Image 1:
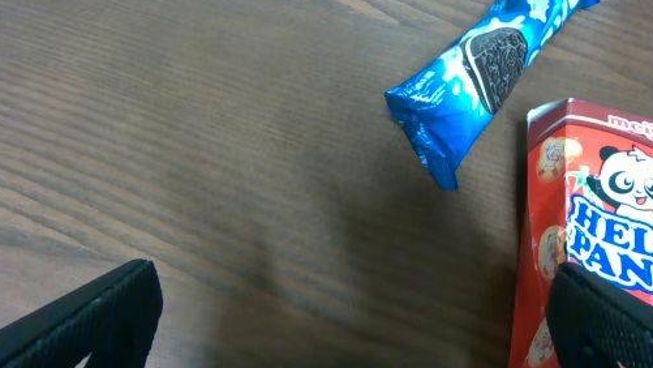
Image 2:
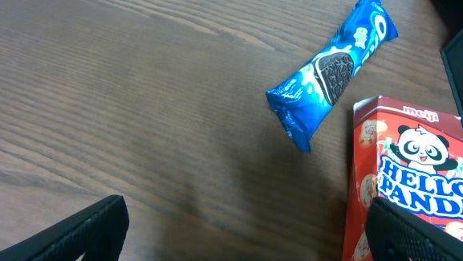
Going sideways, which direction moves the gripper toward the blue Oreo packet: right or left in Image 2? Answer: right
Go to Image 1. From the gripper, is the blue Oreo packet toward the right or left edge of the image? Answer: right
